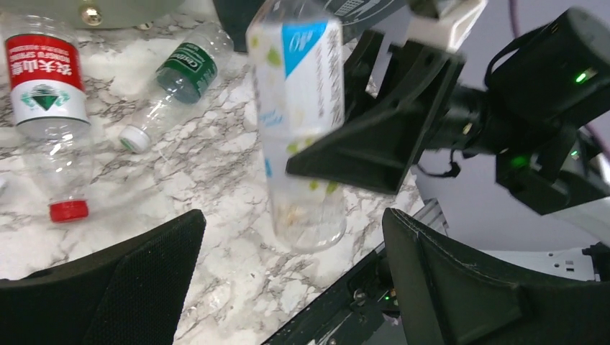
### Suppose the bottle at (x=187, y=72) is pushed on its right side, camera view. Does it slide toward the red cap at (x=68, y=211)?
(A) yes (B) no
A

### With a gradient filter shading the lower part of the frame, which of the bottle at (x=187, y=72) or the red cap at (x=68, y=211) receives heavier shading?
(A) the bottle (B) the red cap
B

### If the red cap at (x=68, y=211) is towed to the left on screen, is it being pulled toward the bottle at (x=187, y=72)?
(A) no (B) yes
A

